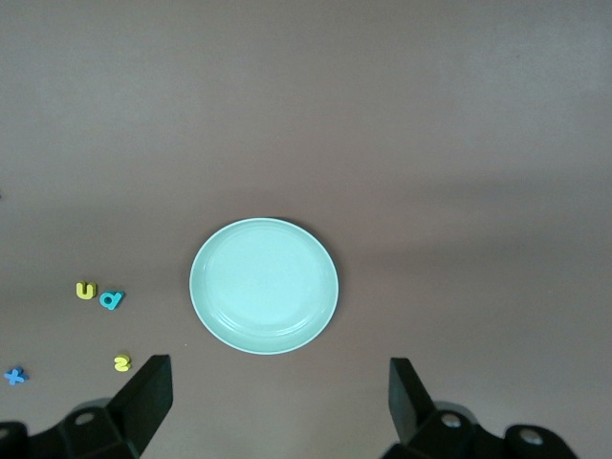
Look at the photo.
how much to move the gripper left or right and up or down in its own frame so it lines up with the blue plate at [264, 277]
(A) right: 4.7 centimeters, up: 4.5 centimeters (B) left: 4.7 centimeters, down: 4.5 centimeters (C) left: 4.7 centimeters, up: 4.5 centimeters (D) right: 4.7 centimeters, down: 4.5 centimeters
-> (B)
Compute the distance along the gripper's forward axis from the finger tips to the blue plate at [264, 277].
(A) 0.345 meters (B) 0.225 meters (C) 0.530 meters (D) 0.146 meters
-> (A)
